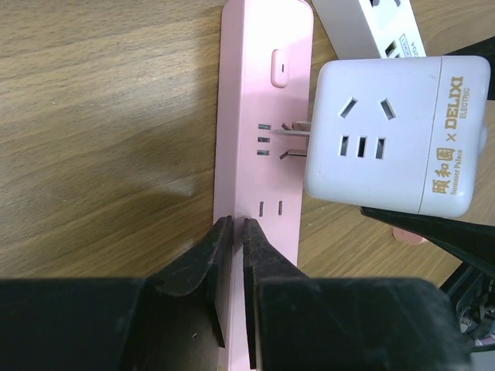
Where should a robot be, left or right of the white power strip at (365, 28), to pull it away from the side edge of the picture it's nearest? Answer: left
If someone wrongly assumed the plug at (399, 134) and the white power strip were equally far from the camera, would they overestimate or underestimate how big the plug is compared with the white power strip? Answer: overestimate
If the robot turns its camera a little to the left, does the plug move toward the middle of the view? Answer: no
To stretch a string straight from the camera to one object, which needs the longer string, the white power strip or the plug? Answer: the white power strip
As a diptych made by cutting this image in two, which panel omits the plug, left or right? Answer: left
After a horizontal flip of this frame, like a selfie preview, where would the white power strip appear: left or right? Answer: left
